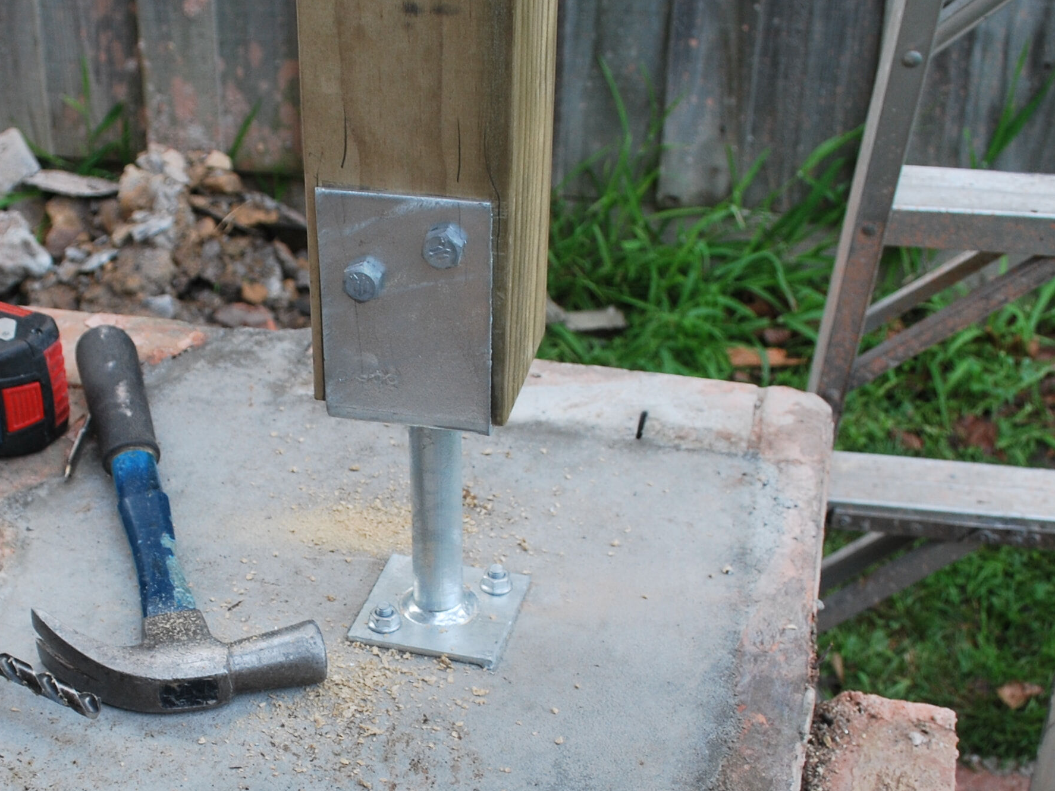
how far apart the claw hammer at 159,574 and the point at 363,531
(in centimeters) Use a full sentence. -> Taking depth into account, the claw hammer at 159,574 and the point at 363,531 are 14.1 cm apart.
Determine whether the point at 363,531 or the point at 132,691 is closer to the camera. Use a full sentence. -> Of the point at 363,531 and the point at 132,691, the shallower in depth is the point at 132,691.
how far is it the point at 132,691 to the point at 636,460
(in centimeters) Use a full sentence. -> A string stretched from the point at 132,691 to the point at 636,460 would measure 36.0 cm.
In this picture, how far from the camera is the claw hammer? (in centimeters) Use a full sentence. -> The claw hammer has a depth from the camera of 99.8 cm.
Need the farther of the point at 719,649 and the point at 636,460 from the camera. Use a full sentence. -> Ranking the point at 719,649 and the point at 636,460 by depth, the farther comes out as the point at 636,460.
